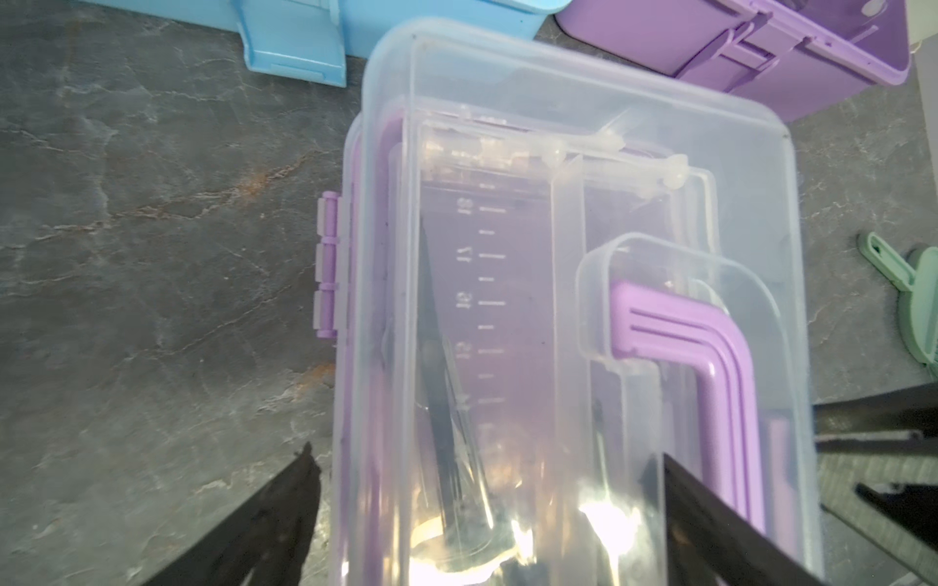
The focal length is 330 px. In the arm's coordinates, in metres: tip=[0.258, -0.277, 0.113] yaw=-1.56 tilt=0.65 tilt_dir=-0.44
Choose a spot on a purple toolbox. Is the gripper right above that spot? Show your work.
Purple toolbox: at (793, 55)
Going straight down, the gripper lands at: (415, 400)
Error right in the image ≈ 0.245 m
Error up in the image ≈ 0.213 m
Image right, in the arm's axes = (cos(yaw), sin(yaw)) = (cos(-1.56), sin(-1.56)) = (0.011, -1.000)
Image up, in the arm's axes = (-sin(yaw), cos(yaw)) = (1.000, 0.011)
Move = error right × image right + error up × image up = 0.245 × (0.011, -1.000) + 0.213 × (1.000, 0.011) = (0.216, -0.243) m
Goal = tip + move = (0.258, -0.277) + (0.216, -0.243) = (0.474, -0.520) m
Length of the move = √(0.216² + (-0.243)²) = 0.325 m
Lined up (within 0.02 m)? 0.325 ≥ 0.02, so no
